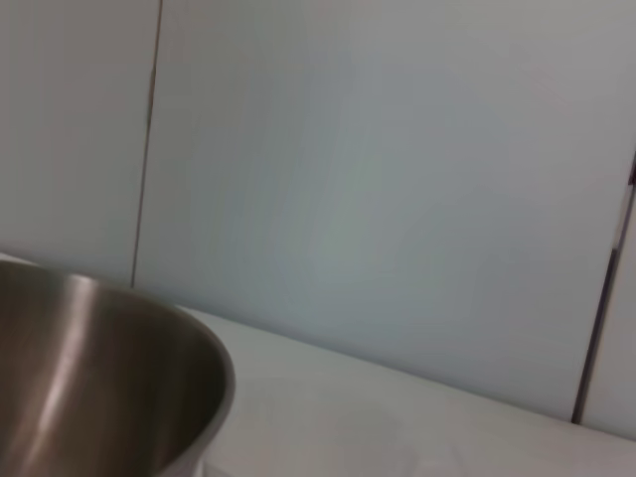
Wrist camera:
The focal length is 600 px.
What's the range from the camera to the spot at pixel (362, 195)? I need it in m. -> About 0.474 m from the camera.
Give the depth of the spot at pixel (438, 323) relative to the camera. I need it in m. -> The spot at pixel (438, 323) sits about 0.456 m away.
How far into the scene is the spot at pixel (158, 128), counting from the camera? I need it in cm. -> The depth is 55.3 cm.
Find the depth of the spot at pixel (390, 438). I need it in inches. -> Estimated at 14.1 in.
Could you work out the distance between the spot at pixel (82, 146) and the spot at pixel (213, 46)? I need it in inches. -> Estimated: 6.8 in.
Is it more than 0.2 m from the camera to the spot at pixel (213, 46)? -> yes
